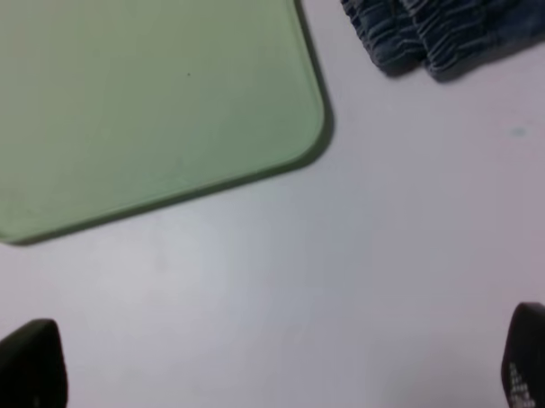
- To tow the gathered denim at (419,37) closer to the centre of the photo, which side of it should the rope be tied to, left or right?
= left
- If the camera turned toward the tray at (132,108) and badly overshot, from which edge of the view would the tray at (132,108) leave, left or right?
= right
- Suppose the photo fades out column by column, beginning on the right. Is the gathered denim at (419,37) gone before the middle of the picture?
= yes
